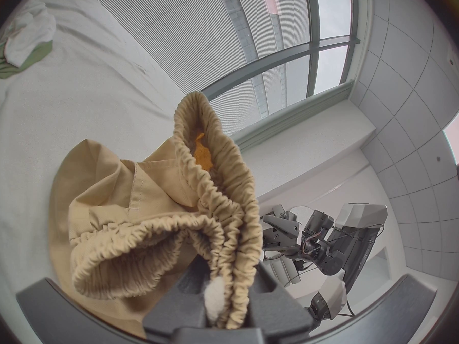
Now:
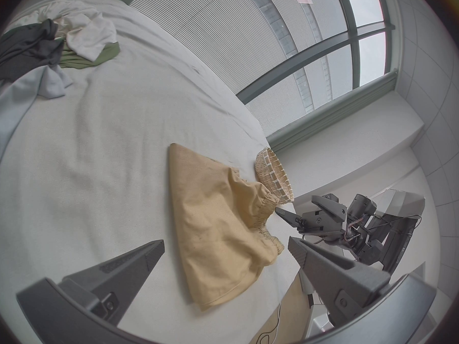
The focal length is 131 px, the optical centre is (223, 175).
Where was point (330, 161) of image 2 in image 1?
[283, 164]
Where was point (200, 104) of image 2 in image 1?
[134, 109]
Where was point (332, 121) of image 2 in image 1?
[286, 127]
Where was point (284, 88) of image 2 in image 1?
[239, 94]
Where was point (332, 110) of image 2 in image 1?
[286, 116]
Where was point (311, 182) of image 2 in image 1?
[265, 185]
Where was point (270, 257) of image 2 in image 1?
moved
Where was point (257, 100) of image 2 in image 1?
[212, 105]
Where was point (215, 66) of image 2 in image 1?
[170, 66]
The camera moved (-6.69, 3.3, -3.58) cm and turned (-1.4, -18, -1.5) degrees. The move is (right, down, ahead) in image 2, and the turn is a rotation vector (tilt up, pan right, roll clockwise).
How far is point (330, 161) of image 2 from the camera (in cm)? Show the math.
Same point in image 1: (283, 164)
Lens distortion: too large to triangulate
Depth ≈ 152.5 cm
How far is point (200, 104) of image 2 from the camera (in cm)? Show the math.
Same point in image 1: (134, 109)
Lens distortion: too large to triangulate
Depth ≈ 39.9 cm
